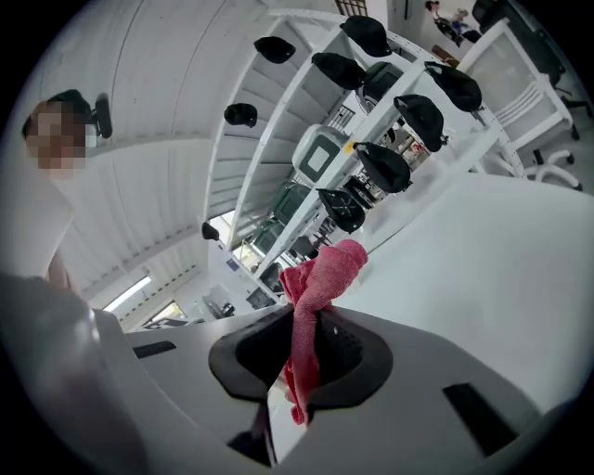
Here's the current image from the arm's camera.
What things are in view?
A crumpled cloth held at the gripper, several hanging caps, a smooth table and a person at the left are in view.
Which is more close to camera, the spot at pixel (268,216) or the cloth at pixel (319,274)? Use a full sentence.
In the comparison between the spot at pixel (268,216) and the cloth at pixel (319,274), the closer to the camera is the cloth at pixel (319,274).
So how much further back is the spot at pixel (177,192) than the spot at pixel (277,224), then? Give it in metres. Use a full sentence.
From the camera, the spot at pixel (177,192) is more distant than the spot at pixel (277,224) by 0.60 metres.
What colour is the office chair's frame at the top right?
White
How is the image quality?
The photo is bright but soft, with strong fisheye distortion and dark corners.
